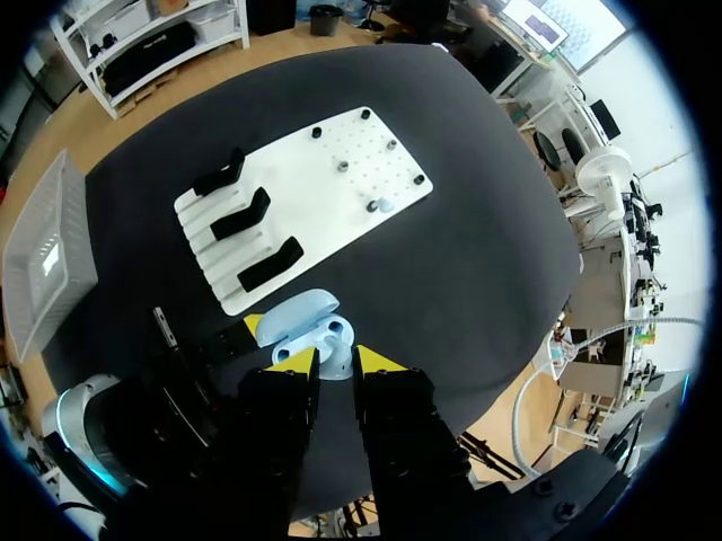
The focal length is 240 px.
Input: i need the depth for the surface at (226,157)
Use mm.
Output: 253
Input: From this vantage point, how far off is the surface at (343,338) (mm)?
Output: 128
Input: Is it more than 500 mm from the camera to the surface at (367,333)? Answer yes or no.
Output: no
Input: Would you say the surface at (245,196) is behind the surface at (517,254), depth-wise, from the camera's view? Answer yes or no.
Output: no
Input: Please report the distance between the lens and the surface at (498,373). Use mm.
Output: 287
